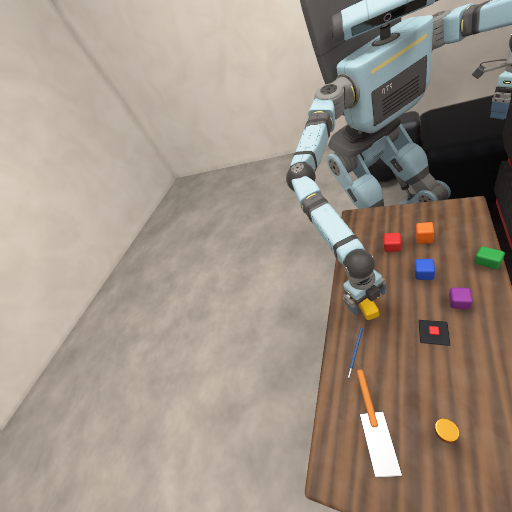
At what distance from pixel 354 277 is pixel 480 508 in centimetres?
50.9

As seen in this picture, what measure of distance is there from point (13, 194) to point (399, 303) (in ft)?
10.417

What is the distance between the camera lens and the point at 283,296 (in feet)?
6.926

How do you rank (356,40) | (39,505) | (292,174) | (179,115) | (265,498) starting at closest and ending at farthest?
(292,174)
(356,40)
(265,498)
(39,505)
(179,115)

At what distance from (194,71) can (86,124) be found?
1.347m

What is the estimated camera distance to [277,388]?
1695mm

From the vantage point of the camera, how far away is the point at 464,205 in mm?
988

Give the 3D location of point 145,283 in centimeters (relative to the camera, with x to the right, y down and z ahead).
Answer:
(-116.5, 29.0, 289.6)

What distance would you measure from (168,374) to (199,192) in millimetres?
2411

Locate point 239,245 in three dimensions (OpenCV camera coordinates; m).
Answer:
(-0.162, -0.103, 2.696)

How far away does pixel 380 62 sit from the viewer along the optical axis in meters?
1.043

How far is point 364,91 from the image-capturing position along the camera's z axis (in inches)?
42.88

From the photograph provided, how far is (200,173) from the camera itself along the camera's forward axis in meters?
4.088

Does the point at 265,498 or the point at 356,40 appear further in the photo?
the point at 265,498

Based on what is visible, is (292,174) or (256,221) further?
(256,221)

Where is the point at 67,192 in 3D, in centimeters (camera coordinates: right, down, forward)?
(-198.0, -66.7, 288.5)

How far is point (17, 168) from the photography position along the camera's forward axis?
98.86 inches

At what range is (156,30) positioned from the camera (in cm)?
275.4

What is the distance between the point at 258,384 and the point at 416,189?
5.019ft

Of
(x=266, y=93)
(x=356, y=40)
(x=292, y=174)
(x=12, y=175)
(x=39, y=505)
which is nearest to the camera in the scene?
(x=292, y=174)

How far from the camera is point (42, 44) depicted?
2720 millimetres

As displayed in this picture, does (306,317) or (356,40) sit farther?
(306,317)

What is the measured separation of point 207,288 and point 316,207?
1.828 meters
